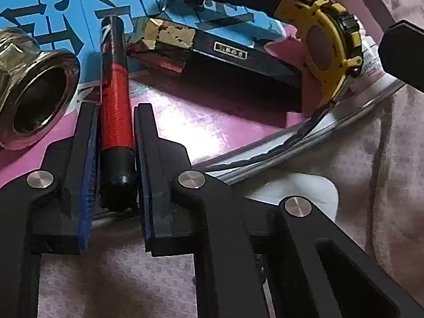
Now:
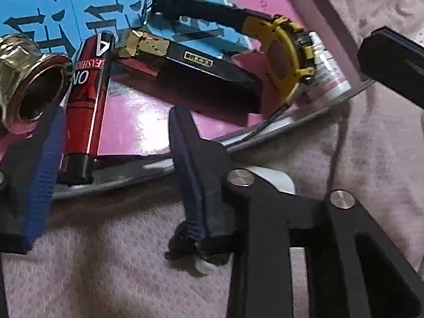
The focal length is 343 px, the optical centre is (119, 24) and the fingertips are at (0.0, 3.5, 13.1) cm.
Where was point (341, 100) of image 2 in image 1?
[390, 92]
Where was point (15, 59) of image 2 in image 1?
[6, 59]
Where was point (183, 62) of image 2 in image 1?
[212, 54]
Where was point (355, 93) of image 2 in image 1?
[402, 84]
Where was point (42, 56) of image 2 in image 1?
[40, 54]
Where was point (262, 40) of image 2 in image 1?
[298, 25]
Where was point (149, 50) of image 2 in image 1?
[172, 41]
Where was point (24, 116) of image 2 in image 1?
[21, 128]
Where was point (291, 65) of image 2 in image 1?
[335, 54]
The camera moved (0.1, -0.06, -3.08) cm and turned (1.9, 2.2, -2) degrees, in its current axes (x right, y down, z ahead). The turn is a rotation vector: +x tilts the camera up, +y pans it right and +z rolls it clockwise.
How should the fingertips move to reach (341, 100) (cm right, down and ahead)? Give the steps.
In image 1: (390, 92)
Lens distortion: too large to triangulate
Depth ≈ 16.5 cm
Right of the camera ≈ 12.9 cm
Down from the camera ≈ 4.4 cm
From the fingertips = (right, down, depth) − fingertips = (12.9, 4.4, 16.5) − (0.0, 3.5, 13.1) = (12.9, 0.9, 3.4) cm
Between the fingers? no
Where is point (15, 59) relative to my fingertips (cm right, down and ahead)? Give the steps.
In image 1: (6, 59)
Lens distortion: small
With the camera's turn undone = (6, 59) rotated by (-1.9, -2.2, 2) degrees = (-11, 67)
Parallax in x = -11 − 15 = -26 px
Pixels from centre = -11 − 119 = -130 px
Depth = (focal length × move right − pixels from centre × move ahead) ÷ parallax = (343 × 0.1 − (-130) × (-3.08)) ÷ (-26) = (34.3 − 400.4) ÷ (-26) = -366.1 ÷ (-26) = 14.1 cm
Right of the camera = (x − centre x) × depth ÷ focal length = (15 − 119) × 14.1 ÷ 343 = -4.3 cm
Down from the camera = (y − centre y) × depth ÷ focal length = (59 − 24) × 14.1 ÷ 343 = 1.4 cm
From the fingertips = (right, down, depth) − fingertips = (-4.3, 1.4, 14.1) − (0.0, 3.5, 13.1) = (-4.3, -2.1, 1.0) cm
Between the fingers? no
